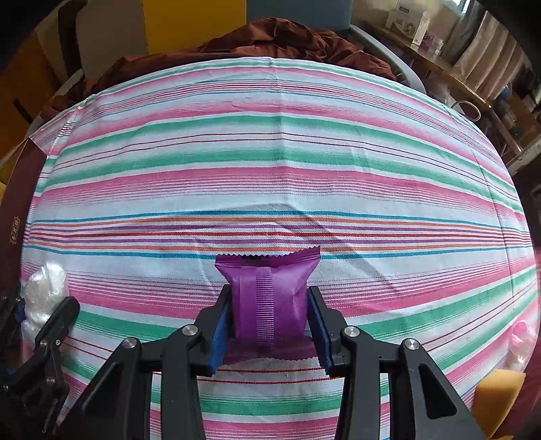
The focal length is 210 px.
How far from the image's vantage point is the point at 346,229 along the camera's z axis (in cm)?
13.6

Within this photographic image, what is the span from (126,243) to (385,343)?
0.550 ft

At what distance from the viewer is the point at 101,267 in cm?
11.7

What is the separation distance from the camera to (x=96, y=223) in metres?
0.127

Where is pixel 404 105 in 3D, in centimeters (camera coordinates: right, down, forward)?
(19.1, -18.6, 20.3)

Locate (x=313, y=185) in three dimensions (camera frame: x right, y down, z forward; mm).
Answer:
(32, -37, 147)

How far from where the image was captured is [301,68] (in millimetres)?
209

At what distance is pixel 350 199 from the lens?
14.4cm

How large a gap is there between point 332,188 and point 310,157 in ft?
0.106

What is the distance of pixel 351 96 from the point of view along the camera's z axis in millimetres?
193

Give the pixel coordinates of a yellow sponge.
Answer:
[496,402]

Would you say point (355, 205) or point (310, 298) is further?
point (355, 205)

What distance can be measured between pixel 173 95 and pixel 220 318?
240 millimetres

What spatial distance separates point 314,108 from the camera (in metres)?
0.178

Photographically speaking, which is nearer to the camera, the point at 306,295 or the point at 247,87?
the point at 306,295

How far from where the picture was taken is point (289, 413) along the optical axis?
92 millimetres

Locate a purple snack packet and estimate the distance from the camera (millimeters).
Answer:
(270,302), 93 millimeters

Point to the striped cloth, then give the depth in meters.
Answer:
(270, 163), 0.152 meters

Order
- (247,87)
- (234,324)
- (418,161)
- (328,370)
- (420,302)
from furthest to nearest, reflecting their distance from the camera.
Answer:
(247,87) → (418,161) → (420,302) → (234,324) → (328,370)

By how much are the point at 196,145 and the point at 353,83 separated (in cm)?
22.5
